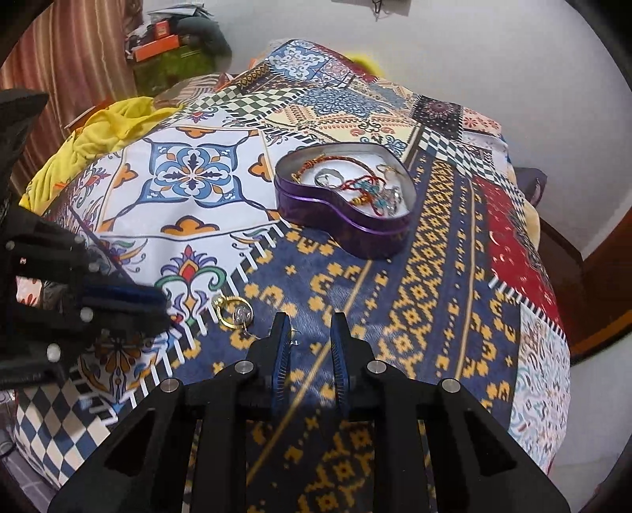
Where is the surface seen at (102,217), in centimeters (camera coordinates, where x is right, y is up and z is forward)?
(-14.9, 3.2, 12.8)

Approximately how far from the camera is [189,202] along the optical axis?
0.170m

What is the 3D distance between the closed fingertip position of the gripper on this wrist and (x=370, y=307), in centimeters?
3.5

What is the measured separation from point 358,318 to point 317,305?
0.92 inches

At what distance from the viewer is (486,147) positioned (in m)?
0.445

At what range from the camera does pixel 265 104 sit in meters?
0.276

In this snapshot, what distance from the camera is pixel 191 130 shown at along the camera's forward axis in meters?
0.209

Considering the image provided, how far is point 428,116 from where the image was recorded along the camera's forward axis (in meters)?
0.525

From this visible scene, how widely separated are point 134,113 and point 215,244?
63.7cm

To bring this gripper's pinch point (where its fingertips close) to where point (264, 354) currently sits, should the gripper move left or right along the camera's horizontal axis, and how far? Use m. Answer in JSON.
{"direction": "left", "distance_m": 0.017}

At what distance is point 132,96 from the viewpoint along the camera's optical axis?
1099 mm

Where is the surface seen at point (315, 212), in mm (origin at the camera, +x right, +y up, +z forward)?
(5, 32, 157)

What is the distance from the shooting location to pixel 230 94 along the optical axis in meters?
0.395

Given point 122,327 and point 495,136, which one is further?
point 495,136

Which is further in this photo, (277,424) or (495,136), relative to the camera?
(495,136)

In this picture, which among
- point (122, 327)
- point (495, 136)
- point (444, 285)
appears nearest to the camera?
point (122, 327)

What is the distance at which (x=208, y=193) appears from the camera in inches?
7.24

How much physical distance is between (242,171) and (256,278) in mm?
118

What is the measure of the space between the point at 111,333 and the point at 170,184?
0.446ft

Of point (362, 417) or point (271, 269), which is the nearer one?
point (362, 417)

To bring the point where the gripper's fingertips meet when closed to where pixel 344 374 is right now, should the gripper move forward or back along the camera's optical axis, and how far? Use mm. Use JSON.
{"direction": "back", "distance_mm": 52}

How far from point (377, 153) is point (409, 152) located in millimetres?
81

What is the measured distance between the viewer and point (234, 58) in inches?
46.98

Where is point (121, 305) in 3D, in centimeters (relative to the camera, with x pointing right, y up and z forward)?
(-9.3, -2.2, 9.4)

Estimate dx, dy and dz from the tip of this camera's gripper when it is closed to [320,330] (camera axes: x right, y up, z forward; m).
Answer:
(0.005, 0.001, -0.006)

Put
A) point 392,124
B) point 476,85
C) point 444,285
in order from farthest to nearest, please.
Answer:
point 476,85 > point 392,124 > point 444,285

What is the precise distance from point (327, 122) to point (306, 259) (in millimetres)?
188
